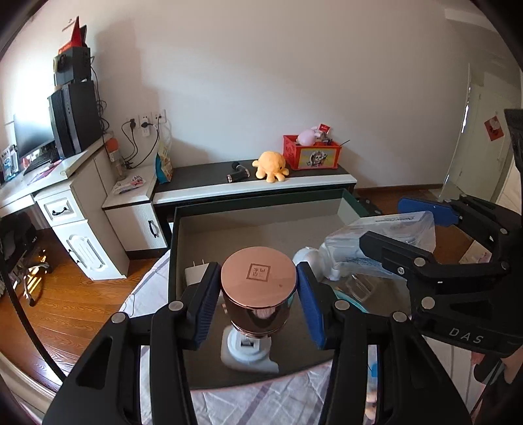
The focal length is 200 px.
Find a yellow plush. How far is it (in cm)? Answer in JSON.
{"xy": [273, 165], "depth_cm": 104.3}
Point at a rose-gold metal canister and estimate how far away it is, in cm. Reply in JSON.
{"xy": [258, 291], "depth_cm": 8.6}
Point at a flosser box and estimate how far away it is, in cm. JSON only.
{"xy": [376, 224], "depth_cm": 14.1}
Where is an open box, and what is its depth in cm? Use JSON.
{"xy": [261, 204], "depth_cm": 30.7}
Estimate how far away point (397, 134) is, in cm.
143.4
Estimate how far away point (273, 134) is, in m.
1.24
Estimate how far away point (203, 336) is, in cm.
7.2
